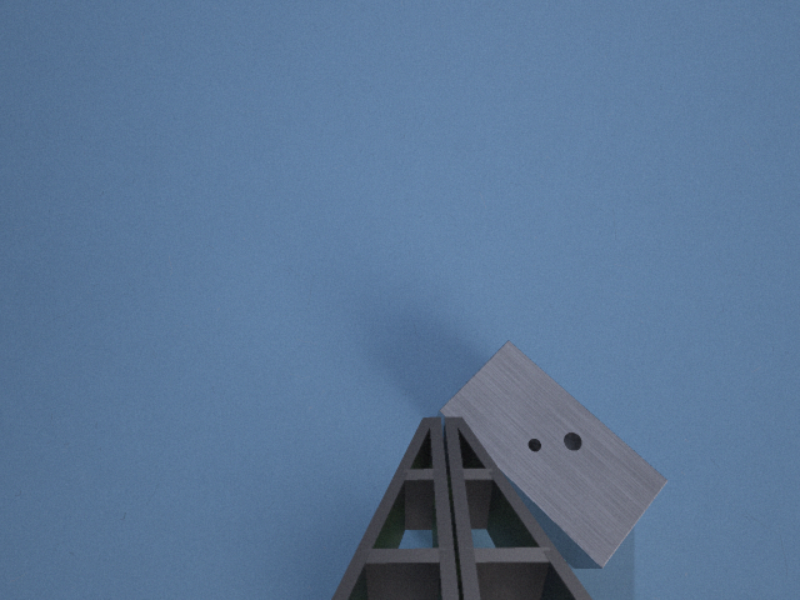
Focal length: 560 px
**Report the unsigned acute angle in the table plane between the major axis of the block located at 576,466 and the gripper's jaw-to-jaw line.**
Roughly 45 deg

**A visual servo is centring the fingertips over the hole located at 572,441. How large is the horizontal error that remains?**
Roughly 7 centimetres

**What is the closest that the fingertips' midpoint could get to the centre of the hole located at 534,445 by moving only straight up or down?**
Roughly 5 centimetres

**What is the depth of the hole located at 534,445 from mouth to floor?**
Roughly 1 centimetre

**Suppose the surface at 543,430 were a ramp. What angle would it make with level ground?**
Roughly 0 deg

